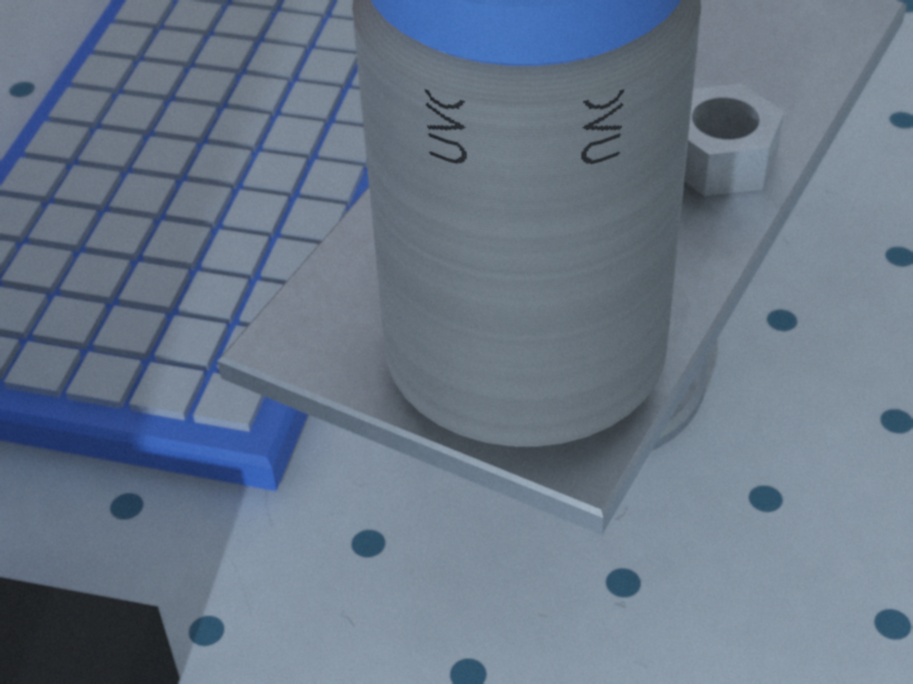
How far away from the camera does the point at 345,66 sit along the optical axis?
20.99 inches

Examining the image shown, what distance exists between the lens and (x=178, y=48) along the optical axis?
1.782ft

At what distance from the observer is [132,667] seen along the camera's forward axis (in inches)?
13.92

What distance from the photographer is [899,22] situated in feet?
1.431

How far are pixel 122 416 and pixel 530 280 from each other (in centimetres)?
18.2

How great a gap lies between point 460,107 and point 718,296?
0.119 m

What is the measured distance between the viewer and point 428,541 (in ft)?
1.362

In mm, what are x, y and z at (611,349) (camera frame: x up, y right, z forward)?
(-1, 31, 307)

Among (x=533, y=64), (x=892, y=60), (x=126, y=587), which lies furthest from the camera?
(x=892, y=60)

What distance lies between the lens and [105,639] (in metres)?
0.357

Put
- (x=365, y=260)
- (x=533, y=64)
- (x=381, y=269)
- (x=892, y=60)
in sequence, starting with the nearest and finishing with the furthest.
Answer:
(x=533, y=64) < (x=381, y=269) < (x=365, y=260) < (x=892, y=60)

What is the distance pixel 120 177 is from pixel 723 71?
0.652 feet

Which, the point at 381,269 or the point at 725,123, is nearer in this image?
the point at 381,269

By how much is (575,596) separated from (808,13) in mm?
175

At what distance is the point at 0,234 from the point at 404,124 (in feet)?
0.810

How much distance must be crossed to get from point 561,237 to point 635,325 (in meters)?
0.036

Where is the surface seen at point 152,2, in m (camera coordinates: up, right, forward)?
(0.124, -0.110, 0.563)

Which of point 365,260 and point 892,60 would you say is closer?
point 365,260

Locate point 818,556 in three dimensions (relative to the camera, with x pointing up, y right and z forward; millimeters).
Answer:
(-57, 95, 408)

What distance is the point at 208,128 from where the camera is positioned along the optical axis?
1.693 feet

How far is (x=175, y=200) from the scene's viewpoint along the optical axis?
0.488 metres

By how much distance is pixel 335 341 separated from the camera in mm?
353

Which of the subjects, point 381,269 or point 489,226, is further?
point 381,269
